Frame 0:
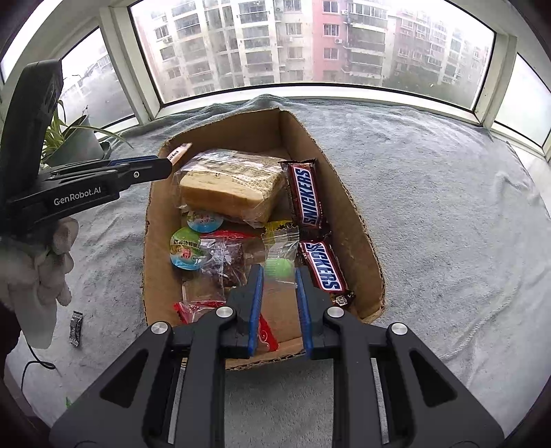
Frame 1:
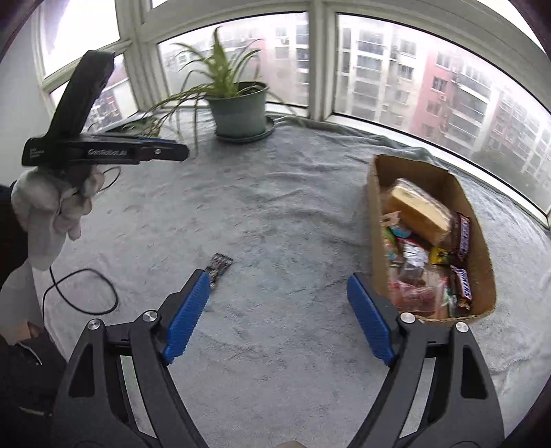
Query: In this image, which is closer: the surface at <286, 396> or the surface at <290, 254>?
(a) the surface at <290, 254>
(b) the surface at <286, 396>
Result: b
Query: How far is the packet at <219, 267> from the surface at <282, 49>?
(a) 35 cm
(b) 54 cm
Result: b
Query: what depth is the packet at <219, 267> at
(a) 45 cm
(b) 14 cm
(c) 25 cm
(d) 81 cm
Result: c
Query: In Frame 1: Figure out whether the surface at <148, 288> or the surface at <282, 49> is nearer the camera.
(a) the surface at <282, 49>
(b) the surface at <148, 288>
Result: b
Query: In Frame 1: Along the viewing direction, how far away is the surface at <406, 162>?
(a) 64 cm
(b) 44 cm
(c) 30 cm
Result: c
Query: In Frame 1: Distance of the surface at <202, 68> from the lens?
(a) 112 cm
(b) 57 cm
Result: b
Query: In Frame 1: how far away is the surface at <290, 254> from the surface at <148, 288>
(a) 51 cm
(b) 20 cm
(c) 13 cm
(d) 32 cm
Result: b
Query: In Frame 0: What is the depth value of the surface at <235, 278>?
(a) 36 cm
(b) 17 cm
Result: b
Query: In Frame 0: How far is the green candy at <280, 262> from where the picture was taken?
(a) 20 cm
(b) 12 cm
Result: b
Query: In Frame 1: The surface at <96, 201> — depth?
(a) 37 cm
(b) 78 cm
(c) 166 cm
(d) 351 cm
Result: a
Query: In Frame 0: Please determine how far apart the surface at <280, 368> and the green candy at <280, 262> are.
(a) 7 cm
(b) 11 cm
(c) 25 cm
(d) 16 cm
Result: b
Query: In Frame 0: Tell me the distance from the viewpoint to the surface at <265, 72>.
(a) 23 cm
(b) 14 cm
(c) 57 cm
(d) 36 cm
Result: d
